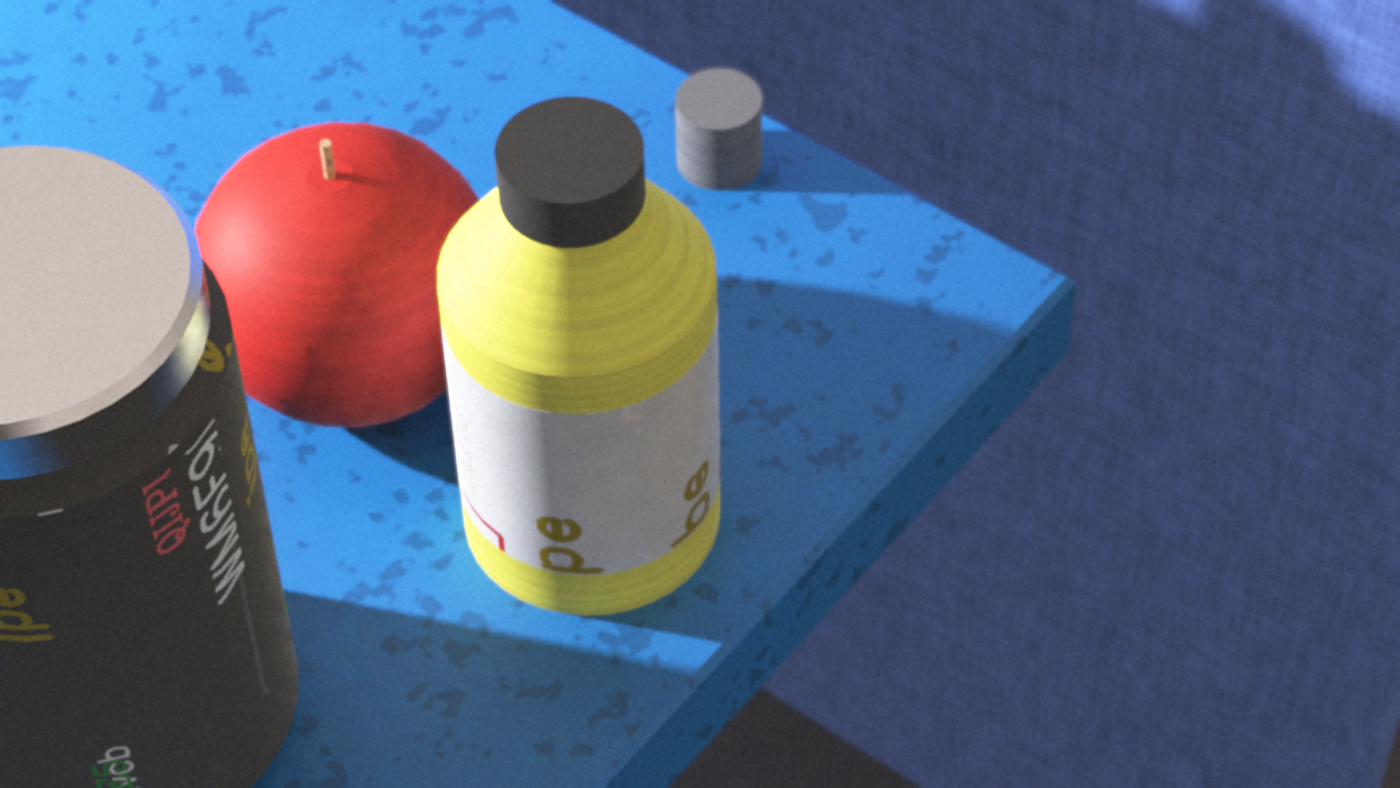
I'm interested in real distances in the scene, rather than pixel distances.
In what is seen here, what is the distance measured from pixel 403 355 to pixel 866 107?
1.934 feet

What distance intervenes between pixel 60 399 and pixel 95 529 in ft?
0.097

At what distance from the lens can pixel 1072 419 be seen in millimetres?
1308

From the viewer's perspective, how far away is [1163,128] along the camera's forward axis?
45.57 inches

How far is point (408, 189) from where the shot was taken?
0.700 meters

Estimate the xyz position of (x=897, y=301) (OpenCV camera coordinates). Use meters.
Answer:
(0.048, -0.022, 0.760)

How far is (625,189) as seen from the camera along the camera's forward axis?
62.4cm

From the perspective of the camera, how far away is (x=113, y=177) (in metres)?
0.595

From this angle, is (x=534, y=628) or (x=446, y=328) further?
(x=534, y=628)

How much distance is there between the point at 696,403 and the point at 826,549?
66 millimetres

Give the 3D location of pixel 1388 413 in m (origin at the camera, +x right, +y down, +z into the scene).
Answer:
(0.258, 0.007, 1.178)

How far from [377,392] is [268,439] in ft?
0.144

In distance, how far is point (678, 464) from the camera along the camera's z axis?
2.208ft

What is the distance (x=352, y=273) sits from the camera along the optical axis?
0.689 metres

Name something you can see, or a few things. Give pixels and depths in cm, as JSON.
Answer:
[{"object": "bottle", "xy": [583, 367], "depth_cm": 63.7}]

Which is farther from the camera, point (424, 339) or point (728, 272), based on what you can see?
point (728, 272)

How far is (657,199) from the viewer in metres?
0.647

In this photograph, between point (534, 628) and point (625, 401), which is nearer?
point (625, 401)
